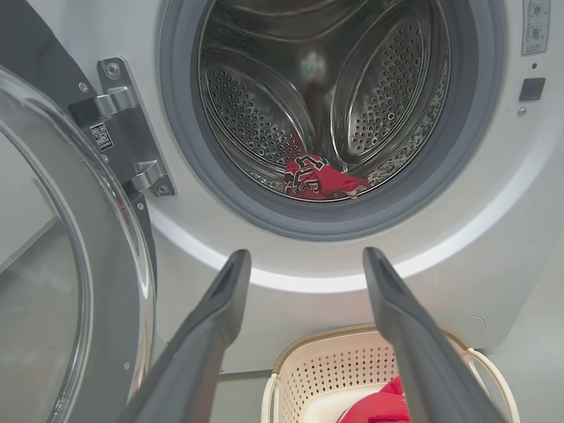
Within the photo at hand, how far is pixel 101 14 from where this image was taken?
231 millimetres

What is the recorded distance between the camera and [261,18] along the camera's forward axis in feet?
1.625

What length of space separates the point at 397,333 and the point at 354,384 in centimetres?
45.6

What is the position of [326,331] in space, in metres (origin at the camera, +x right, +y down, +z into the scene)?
(0.064, 0.176, 0.416)

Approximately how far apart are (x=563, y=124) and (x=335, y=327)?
364 mm

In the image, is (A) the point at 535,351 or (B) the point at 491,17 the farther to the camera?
(A) the point at 535,351

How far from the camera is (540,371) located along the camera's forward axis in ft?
1.461

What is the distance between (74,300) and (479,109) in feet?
1.222

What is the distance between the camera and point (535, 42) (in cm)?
22.9

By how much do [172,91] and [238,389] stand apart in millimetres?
480

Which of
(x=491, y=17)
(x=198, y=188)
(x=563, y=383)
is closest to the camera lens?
(x=491, y=17)

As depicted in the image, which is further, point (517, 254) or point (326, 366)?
point (326, 366)

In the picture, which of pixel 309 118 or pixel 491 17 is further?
pixel 309 118

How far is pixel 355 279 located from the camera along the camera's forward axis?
38.2 centimetres

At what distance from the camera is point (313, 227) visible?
0.351m

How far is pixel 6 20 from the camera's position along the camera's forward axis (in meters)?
0.164

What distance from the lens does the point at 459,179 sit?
30.6 centimetres

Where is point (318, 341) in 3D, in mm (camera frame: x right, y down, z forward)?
(52, 187, 412)

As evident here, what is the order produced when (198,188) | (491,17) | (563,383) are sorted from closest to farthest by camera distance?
1. (491,17)
2. (198,188)
3. (563,383)

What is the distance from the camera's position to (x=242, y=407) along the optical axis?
477 mm

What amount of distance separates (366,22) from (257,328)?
522 mm

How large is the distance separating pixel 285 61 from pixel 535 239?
500 millimetres

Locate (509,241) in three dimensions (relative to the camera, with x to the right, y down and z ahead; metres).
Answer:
(0.276, 0.037, 0.330)
